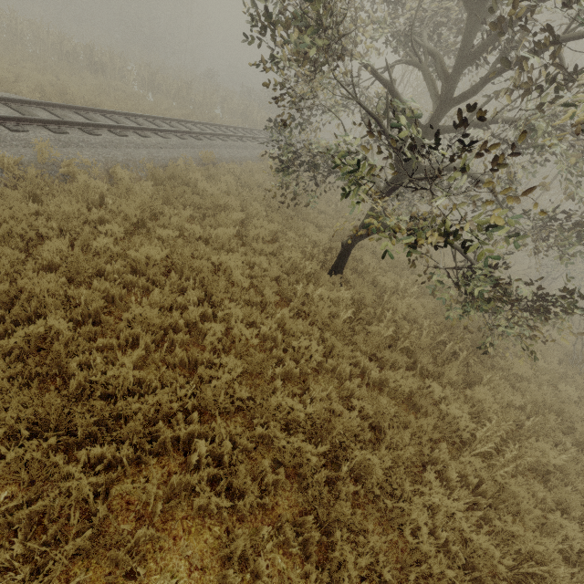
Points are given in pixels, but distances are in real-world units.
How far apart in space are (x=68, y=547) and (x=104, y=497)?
672 mm

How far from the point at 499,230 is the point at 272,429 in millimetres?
3690

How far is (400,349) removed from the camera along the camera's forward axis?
21.5 ft

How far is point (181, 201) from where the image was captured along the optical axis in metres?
8.62

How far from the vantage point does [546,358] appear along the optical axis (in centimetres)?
934

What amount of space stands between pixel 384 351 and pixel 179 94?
882 inches

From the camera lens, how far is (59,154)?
7059 mm

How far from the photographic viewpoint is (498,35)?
406cm

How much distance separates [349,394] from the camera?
205 inches

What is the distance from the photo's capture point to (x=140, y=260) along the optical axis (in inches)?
219

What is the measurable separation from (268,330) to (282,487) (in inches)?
109

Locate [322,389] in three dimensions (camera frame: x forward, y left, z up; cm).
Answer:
(505, -53, -168)

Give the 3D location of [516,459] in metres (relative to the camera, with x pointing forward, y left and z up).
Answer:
(4.91, -3.76, -2.81)

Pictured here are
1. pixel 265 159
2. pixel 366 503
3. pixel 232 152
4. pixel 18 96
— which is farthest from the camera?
pixel 265 159

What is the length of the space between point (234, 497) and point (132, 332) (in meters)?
2.81

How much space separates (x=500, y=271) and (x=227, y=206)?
304 inches

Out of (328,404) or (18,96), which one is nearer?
(328,404)

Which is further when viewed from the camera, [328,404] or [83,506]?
[328,404]

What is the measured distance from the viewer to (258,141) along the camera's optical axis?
18.6 meters

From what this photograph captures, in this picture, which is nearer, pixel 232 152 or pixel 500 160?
pixel 500 160

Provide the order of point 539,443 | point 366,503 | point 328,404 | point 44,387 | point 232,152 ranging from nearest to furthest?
point 44,387, point 366,503, point 328,404, point 539,443, point 232,152

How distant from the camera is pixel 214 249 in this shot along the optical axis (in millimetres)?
7637

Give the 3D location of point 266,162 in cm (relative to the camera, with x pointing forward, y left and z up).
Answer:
(1562, 134, 691)
